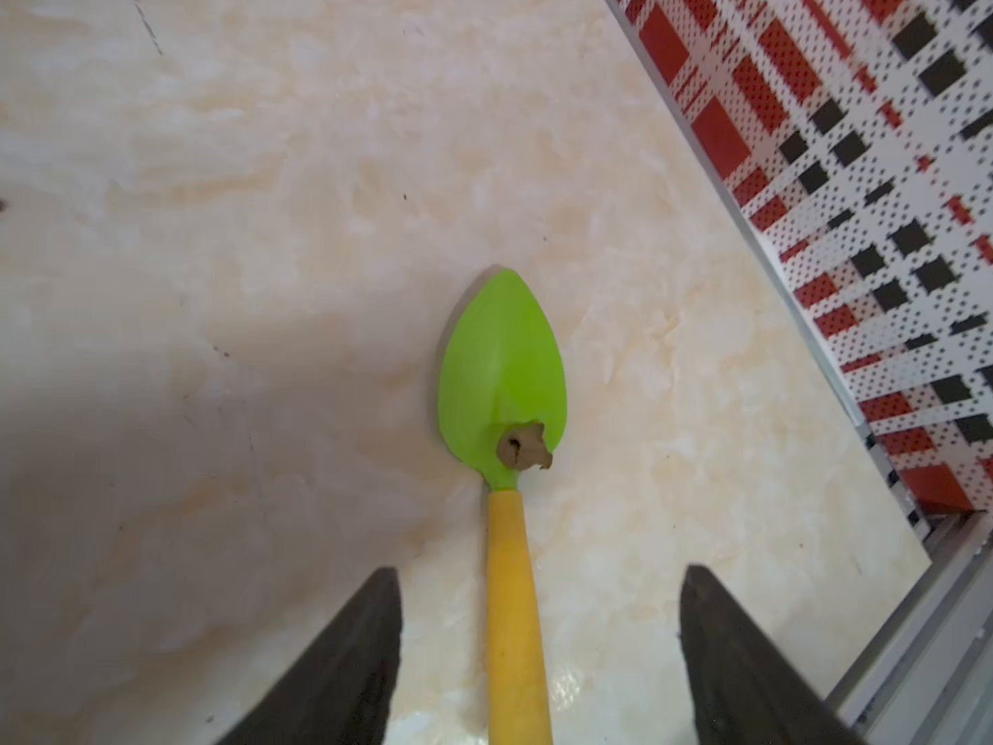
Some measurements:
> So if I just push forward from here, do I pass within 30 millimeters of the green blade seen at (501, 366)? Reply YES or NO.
NO
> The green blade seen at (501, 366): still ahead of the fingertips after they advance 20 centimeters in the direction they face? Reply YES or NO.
NO
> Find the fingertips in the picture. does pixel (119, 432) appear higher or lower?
higher
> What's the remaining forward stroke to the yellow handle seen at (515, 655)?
4.7 centimeters
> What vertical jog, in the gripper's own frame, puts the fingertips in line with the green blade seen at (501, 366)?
down 4.1 centimeters
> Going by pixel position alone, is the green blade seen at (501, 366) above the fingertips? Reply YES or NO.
YES
